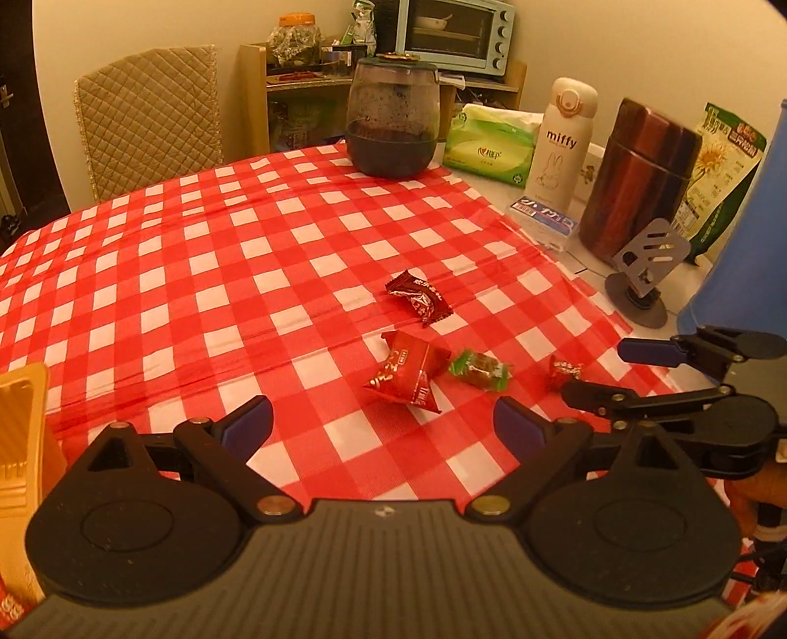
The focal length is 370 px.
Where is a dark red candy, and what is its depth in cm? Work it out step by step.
Position in the image: (419, 299)
Edge pixels: (396, 276), (443, 319)
Apparent size = √((443 − 396)² + (319 − 276)²) = 64 px
True size ≈ 5.4 cm
Depth = focal length × true size ÷ apparent size = 370 × 5.4 ÷ 64 = 31.2 cm
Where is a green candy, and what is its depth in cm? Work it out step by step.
Position in the image: (480, 370)
Edge pixels: (450, 360), (509, 380)
Apparent size = √((509 − 450)² + (380 − 360)²) = 62 px
True size ≈ 4.4 cm
Depth = focal length × true size ÷ apparent size = 370 × 4.4 ÷ 62 = 26.3 cm
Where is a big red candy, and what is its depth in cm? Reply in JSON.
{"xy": [408, 374], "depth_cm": 22.0}
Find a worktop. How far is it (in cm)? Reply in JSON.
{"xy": [148, 275], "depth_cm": 30.5}
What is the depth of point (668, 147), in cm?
27.6
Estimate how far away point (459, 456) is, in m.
0.21
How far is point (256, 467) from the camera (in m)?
0.20
